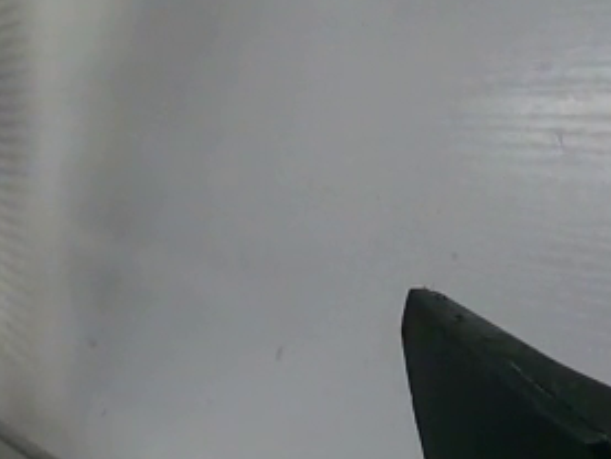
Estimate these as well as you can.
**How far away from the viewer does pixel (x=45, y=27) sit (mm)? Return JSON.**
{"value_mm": 503}

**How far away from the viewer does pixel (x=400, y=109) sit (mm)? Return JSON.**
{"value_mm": 302}

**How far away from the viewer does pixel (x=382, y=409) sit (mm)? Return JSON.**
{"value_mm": 319}

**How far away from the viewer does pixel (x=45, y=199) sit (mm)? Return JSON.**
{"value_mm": 515}

